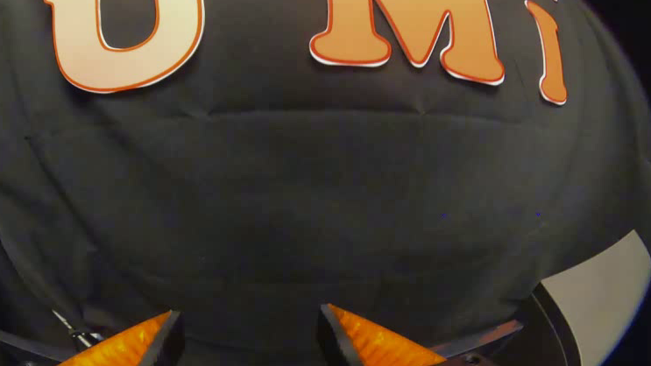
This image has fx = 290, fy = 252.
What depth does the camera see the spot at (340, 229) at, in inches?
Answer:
About 20.2 inches
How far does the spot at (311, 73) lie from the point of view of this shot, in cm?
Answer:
About 38.1 centimetres
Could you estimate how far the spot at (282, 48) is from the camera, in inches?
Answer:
About 14.0 inches
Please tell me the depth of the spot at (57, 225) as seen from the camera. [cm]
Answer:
About 40.0 centimetres
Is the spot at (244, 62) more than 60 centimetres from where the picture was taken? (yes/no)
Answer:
No
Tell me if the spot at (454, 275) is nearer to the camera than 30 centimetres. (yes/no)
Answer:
No
